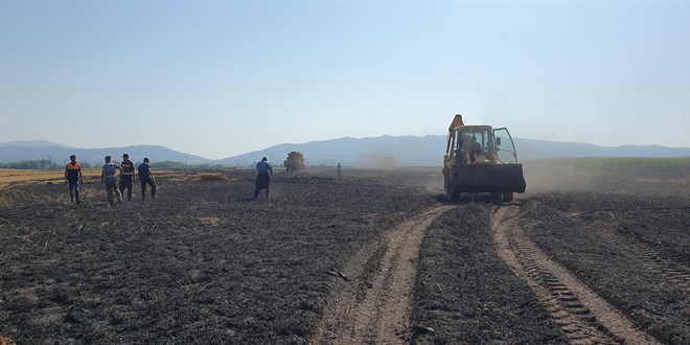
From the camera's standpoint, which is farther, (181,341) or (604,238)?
(604,238)

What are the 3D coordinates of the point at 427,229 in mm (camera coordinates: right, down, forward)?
(1994, 1384, 14094)

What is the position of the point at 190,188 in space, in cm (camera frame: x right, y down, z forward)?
(-835, 88, 3141)

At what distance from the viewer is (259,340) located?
5.64 metres

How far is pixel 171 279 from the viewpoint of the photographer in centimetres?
833

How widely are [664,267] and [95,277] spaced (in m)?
8.78

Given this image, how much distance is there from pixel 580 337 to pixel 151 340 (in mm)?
4216

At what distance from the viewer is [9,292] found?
25.3 ft

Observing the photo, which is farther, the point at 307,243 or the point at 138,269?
the point at 307,243

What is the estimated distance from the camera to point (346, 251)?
10.8 m

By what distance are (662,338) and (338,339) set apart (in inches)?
124

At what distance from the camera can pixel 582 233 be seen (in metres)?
13.1

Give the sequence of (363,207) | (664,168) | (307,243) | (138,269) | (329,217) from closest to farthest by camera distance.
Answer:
(138,269), (307,243), (329,217), (363,207), (664,168)

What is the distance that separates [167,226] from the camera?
561 inches

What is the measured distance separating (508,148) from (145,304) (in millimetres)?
18330

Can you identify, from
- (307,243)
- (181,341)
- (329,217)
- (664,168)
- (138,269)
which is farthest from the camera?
(664,168)

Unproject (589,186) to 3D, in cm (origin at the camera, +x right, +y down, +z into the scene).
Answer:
(1442, 83, 3428)

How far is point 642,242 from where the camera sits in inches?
468

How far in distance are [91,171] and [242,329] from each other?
2535 inches

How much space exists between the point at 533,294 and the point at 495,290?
0.50 m

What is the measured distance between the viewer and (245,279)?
8281mm

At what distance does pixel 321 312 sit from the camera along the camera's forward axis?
671 cm

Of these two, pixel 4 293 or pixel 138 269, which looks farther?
pixel 138 269
